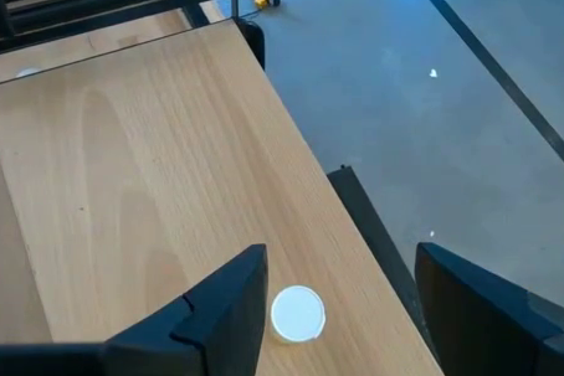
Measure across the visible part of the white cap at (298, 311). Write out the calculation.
True size ≈ 2.6 cm
Edge pixels: (298, 286), (298, 343)
Apparent size = 343 − 286 = 57 px
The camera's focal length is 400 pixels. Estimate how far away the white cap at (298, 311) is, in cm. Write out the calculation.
Depth = focal length × true size / apparent size = 400 × 2.6 / 57 = 18.2 cm
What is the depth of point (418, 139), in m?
1.553
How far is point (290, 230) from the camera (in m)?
0.275
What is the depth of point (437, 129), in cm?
158.5
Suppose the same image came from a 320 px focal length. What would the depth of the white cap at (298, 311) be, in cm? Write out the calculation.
Depth = focal length × true size / apparent size = 320 × 2.6 / 57 = 14.6 cm
